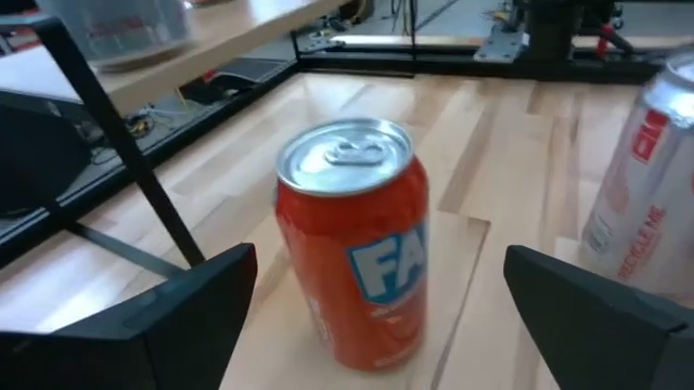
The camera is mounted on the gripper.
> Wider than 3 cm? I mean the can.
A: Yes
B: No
A: Yes
